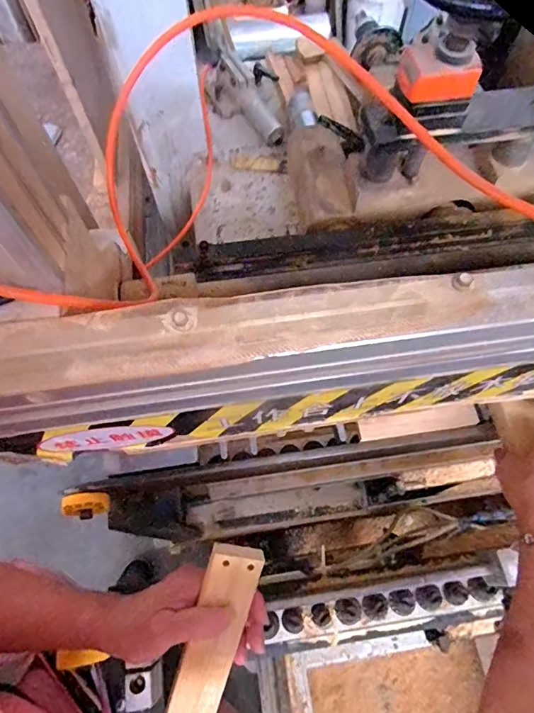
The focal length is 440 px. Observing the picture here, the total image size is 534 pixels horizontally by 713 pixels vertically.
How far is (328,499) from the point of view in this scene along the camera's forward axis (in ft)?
2.806

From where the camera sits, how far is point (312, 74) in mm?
837

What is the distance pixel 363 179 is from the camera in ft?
1.701

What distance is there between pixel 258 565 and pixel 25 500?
4.448 feet

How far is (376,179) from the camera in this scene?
20.36 inches

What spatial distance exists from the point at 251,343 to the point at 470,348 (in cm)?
15.2

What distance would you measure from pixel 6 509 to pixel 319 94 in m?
1.474

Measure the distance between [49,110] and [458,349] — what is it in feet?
4.236

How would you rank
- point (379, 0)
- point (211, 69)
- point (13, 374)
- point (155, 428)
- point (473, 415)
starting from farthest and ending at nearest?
point (379, 0) → point (211, 69) → point (473, 415) → point (155, 428) → point (13, 374)

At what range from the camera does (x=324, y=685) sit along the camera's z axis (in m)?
1.112

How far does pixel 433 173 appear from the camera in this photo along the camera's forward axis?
52.0 centimetres

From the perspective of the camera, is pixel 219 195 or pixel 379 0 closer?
pixel 219 195

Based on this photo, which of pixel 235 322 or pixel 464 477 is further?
pixel 464 477

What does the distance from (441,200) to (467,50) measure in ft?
0.558

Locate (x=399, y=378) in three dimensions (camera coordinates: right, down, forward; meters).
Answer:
(0.097, 0.016, 0.319)

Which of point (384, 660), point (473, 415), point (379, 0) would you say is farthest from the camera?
point (379, 0)

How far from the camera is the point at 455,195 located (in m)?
0.542

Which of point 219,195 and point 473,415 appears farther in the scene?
point 219,195

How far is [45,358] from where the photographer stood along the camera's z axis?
0.796ft

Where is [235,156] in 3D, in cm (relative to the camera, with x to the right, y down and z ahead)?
(-5.7, -35.8, 78.1)

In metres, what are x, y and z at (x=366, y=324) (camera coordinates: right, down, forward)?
(0.058, -0.018, 0.252)

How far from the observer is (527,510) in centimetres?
35.4

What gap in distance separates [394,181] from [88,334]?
0.421m
